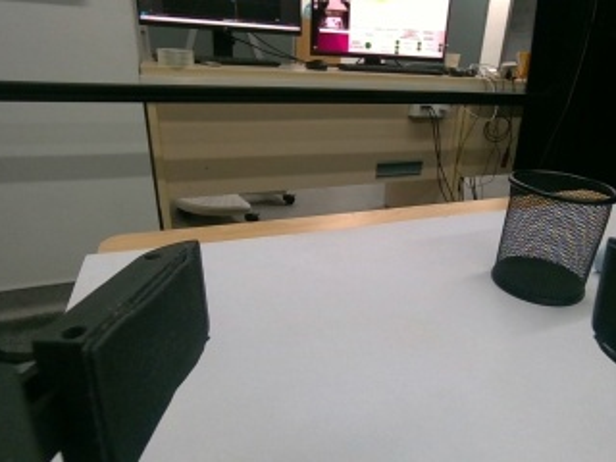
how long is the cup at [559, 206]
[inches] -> About 5 in, I think.
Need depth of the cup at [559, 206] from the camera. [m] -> Estimated at 0.33 m.
